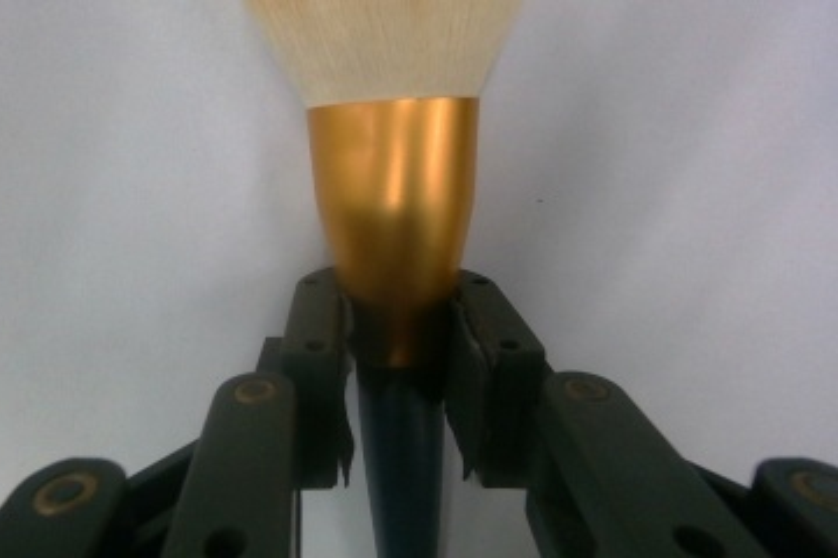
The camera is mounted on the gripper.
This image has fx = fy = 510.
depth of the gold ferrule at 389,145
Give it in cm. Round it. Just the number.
7

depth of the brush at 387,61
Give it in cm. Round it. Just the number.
7

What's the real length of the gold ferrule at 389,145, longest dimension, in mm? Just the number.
39

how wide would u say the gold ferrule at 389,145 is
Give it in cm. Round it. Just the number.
2

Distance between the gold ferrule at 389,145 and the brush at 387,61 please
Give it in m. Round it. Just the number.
0.01

